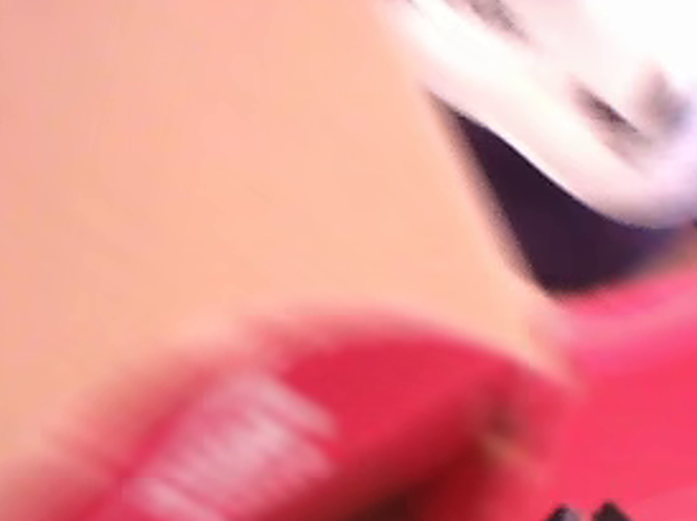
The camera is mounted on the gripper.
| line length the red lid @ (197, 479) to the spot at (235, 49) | 7.7 cm |
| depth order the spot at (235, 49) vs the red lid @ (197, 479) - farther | the spot at (235, 49) |
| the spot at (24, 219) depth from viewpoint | 18.4 cm |
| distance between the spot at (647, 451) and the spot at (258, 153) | 7.5 cm |
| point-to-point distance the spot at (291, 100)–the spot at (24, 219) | 4.4 cm |
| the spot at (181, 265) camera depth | 16.8 cm |
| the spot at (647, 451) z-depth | 17.7 cm |
